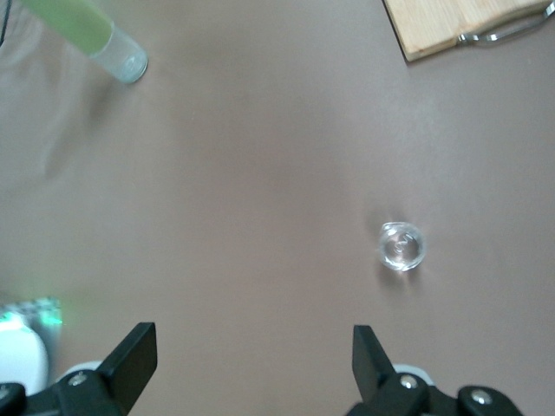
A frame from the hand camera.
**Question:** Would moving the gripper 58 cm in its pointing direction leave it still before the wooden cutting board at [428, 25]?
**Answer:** No.

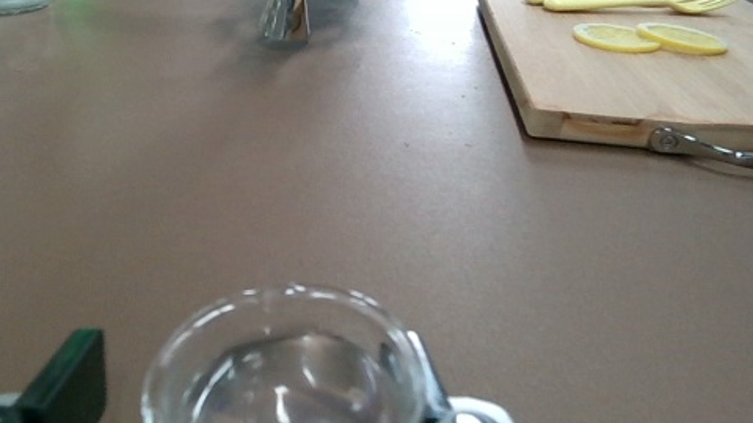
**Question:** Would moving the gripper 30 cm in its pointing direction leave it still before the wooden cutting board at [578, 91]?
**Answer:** No.

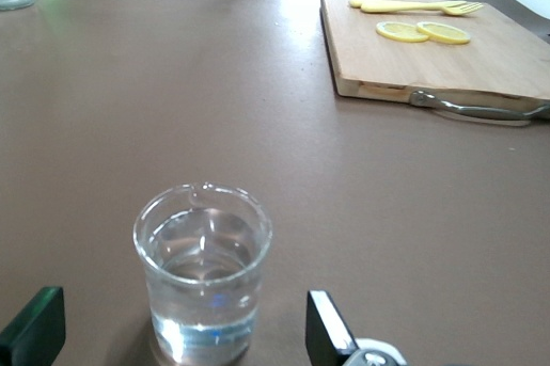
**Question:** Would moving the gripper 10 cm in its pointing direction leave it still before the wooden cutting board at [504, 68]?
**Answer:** Yes.

